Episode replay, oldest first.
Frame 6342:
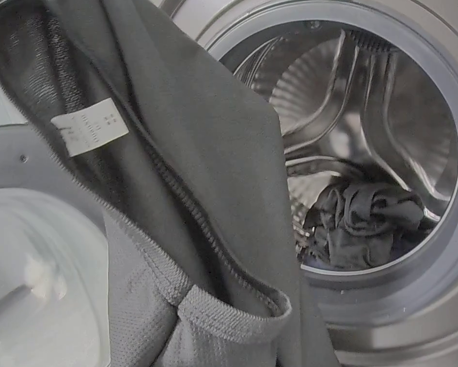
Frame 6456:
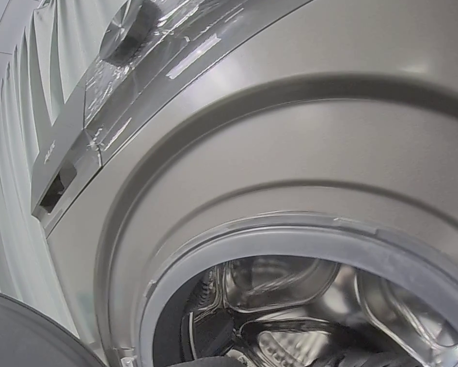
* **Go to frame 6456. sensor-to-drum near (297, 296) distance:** 41 cm.
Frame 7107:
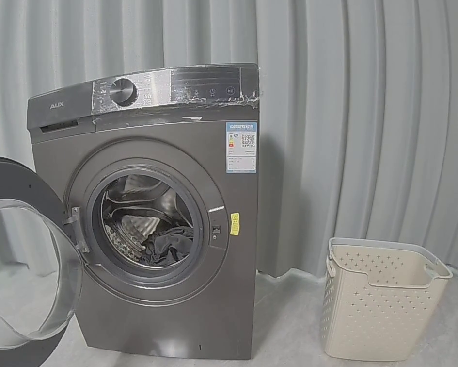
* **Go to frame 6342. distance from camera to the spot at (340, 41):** 44 cm.
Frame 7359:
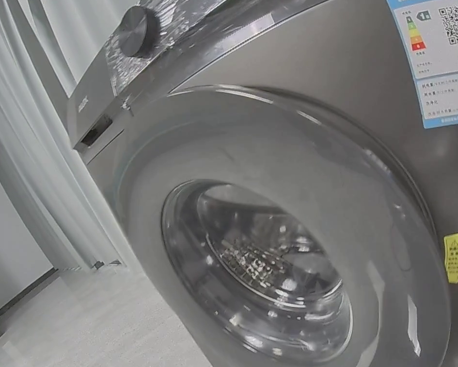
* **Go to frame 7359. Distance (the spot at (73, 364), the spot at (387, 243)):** 157 cm.
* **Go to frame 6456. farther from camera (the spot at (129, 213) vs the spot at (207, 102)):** The spot at (129, 213).
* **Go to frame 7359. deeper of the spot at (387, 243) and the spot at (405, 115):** The spot at (387, 243).
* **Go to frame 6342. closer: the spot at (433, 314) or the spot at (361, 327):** The spot at (433, 314).
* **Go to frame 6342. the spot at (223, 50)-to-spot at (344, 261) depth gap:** 10 cm.
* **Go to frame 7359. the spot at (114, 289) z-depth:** 181 cm.
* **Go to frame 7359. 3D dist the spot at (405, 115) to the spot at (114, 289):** 216 cm.
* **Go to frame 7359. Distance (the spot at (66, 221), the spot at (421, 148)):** 258 cm.
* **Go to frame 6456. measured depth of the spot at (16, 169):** 153 cm.
